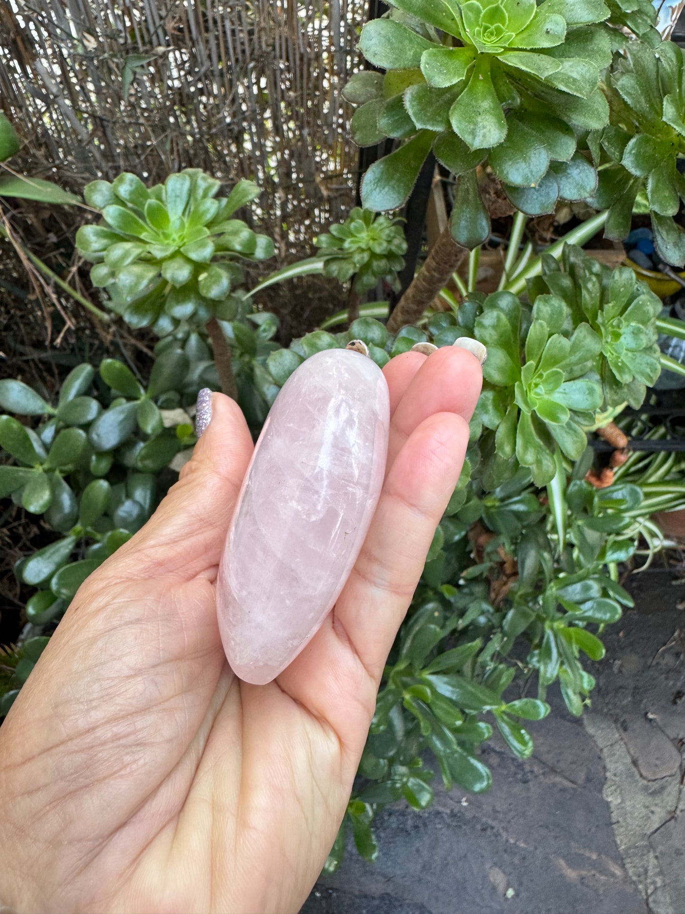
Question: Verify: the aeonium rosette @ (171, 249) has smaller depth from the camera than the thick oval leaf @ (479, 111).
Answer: no

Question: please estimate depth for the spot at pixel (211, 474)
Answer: ~566 mm

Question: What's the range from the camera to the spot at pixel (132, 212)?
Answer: ~590 mm

